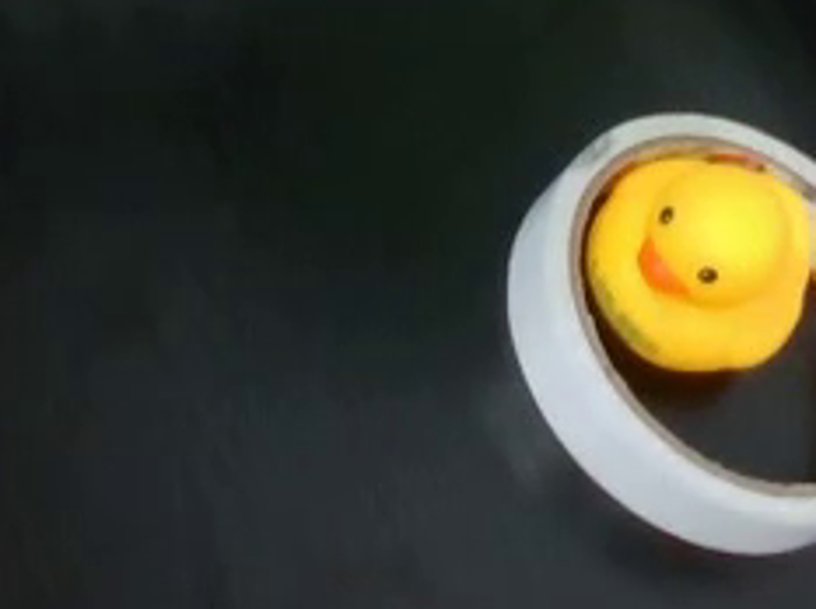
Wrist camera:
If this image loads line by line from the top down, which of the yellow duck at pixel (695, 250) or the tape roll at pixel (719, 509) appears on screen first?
The yellow duck.
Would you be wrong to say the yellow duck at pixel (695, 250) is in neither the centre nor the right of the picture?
Yes.
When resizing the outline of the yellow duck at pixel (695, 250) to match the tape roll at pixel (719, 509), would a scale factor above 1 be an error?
No.
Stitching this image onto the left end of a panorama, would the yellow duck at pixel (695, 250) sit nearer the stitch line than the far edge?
Yes.
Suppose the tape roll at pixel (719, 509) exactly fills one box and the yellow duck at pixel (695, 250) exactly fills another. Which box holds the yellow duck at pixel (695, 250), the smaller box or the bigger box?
The smaller box.
